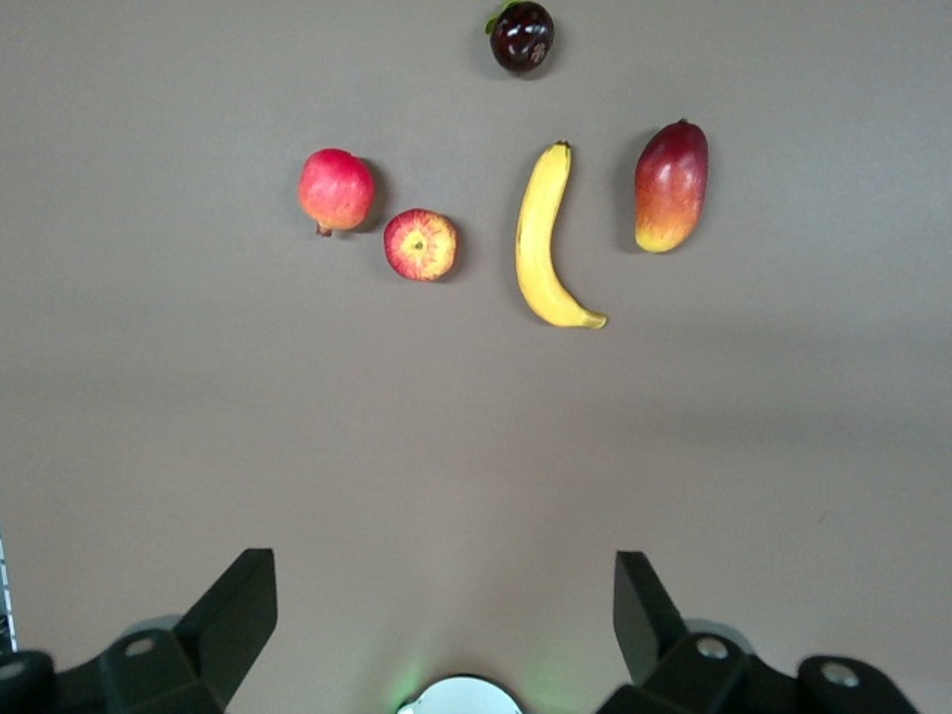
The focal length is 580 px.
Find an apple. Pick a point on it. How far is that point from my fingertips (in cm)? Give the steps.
Where the fingertips would meet: pixel (444, 581), depth ≈ 16.4 cm
Apple: pixel (418, 237), depth ≈ 56.7 cm
Ahead = object depth - fingertip depth = 56.7 - 16.4 = 40.3 cm
Right of the fingertips ≈ -5.1 cm
Down from the fingertips ≈ -18.6 cm
Straight-line distance = sqrt(ahead^2 + right^2 + down^2) = sqrt(40.3^2 + (-5.1)^2 + (-18.6)^2) = 44.7 cm
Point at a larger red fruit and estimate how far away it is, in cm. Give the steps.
Location: (673, 164)
Edges: (671, 124), (671, 249)
Apparent span = 249 - 124 = 125 px
Real span ≈ 11.6 cm
Depth = focal length * real span / apparent span = 580 * 11.6 / 125 = 53.8 cm
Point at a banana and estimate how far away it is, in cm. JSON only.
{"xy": [551, 301], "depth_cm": 59.5}
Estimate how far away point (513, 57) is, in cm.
54.3
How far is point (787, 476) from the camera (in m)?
0.64
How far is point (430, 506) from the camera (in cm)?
69.6
